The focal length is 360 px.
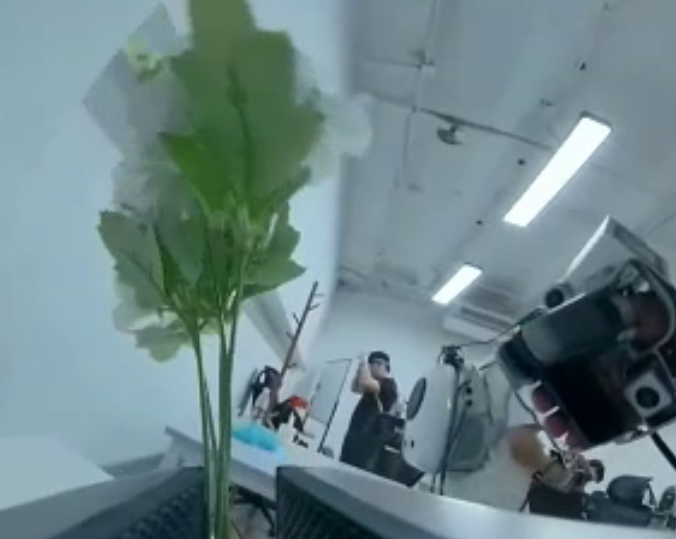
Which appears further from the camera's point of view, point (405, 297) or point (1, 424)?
point (405, 297)

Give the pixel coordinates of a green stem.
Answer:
[215, 499]

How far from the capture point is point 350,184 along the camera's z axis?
11.912 ft

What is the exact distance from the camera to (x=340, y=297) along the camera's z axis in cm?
526.8

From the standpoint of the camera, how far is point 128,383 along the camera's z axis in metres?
0.952

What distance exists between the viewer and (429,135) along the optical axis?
286.5 cm

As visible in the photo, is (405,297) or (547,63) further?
(405,297)

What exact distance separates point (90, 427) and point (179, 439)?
0.917 ft

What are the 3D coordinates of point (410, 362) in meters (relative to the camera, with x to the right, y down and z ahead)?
(1.010, 1.249, 4.958)

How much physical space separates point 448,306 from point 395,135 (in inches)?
130.33

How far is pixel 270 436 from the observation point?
1360 mm

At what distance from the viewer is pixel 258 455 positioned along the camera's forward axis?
1.125 meters

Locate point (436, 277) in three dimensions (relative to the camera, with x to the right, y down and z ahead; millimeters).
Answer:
(1315, 105, 4925)

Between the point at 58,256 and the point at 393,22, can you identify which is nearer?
the point at 58,256

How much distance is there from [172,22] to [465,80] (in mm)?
2403

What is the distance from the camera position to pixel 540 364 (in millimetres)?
215

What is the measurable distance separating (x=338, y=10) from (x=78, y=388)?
189.9cm

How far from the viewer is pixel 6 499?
0.227m
